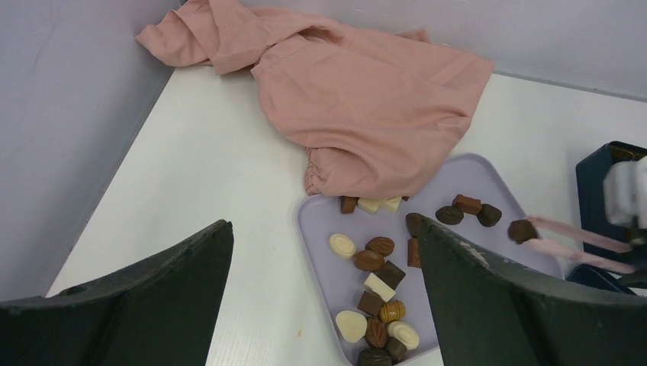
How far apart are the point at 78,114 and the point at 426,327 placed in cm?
49.7

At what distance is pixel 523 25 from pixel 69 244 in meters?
0.77

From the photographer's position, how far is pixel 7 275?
355mm

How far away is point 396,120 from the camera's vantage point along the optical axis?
0.48 metres

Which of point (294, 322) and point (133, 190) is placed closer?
point (294, 322)

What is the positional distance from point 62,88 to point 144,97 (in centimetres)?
14.6

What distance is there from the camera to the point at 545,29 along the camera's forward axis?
1.848ft

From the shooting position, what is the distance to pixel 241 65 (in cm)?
51.1

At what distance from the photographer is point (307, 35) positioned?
0.52m

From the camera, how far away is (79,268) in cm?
37.9

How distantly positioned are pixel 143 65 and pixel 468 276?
0.58 meters

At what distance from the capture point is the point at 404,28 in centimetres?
60.4

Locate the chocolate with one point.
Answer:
[368, 261]

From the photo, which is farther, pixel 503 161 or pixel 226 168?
pixel 503 161

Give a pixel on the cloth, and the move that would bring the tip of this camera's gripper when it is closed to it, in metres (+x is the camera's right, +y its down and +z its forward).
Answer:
(367, 100), offset (0.058, -0.141, 0.331)

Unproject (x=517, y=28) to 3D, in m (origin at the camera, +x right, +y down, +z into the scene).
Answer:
(0.329, -0.272, 0.569)

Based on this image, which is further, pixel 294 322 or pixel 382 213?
pixel 382 213

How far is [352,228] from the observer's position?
428 mm

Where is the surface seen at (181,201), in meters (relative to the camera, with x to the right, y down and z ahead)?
(-0.194, 0.023, 0.429)

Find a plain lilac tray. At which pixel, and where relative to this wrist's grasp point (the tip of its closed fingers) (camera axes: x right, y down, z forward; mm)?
(458,179), offset (192, -26, 334)
